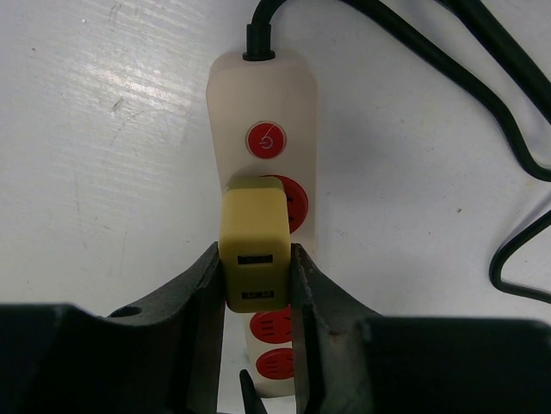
[request] Please, the length of the yellow adapter?
[reply] 5.6 centimeters
[request] What's the minimum gripper opening that fits around the yellow adapter?
[reply] 2.7 centimeters
[request] Please give distance of the yellow adapter near <255, 237> from the cream power strip near <263, 103>.
[reply] 5.2 centimeters
